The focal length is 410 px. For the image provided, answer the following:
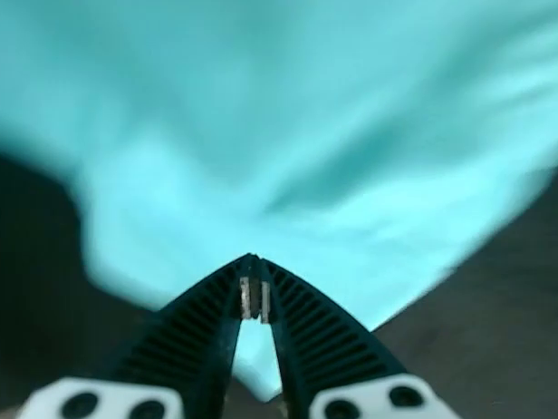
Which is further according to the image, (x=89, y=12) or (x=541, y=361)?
(x=541, y=361)

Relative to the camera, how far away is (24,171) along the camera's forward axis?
162 mm

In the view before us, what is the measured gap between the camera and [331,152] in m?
0.156

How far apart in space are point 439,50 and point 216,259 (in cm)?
11.8

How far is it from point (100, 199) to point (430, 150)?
5.16 inches

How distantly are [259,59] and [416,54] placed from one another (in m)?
0.053

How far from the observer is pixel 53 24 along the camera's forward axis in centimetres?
13.5

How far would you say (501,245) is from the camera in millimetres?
174

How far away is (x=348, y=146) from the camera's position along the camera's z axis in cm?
15.5

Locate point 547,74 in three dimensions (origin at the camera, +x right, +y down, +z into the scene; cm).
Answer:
(9.2, -4.6, 14.2)

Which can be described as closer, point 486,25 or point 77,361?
point 486,25

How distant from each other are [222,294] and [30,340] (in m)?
0.149

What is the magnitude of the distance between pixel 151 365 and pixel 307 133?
9.8 centimetres

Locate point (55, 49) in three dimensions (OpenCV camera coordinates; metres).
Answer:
(-0.076, -0.055, 0.139)

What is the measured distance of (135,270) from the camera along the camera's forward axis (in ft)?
0.599

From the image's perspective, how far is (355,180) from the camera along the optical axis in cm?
16.2

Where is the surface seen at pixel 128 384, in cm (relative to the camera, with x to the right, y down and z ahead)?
(-2.9, 3.3, 7.9)

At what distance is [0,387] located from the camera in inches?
8.67

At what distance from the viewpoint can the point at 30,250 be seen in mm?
180

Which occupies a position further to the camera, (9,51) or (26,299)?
(26,299)

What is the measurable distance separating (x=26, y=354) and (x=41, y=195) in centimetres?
9.4
